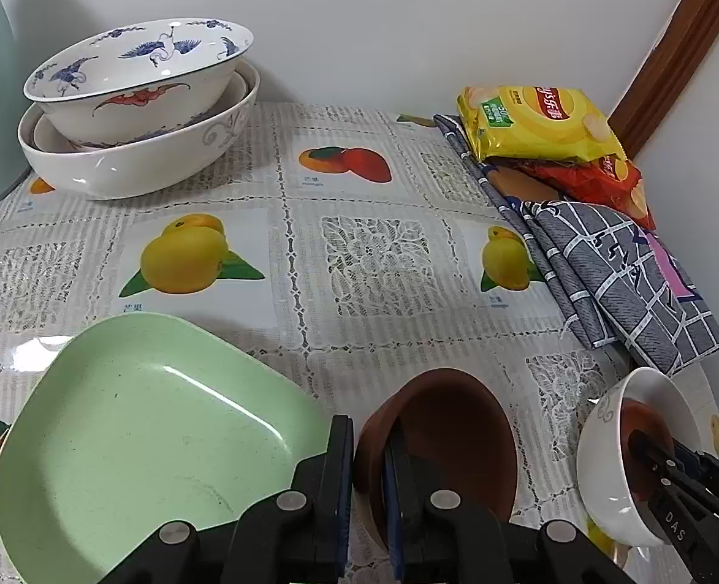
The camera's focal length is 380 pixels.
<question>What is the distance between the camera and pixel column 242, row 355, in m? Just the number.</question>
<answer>0.15</answer>
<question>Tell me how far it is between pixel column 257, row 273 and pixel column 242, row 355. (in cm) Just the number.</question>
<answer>8</answer>
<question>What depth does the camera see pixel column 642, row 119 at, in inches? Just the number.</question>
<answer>18</answer>
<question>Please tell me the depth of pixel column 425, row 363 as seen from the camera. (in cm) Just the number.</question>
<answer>22</answer>
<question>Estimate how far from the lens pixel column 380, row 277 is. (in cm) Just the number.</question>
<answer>25</answer>
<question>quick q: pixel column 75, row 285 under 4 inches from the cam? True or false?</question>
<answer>False.</answer>
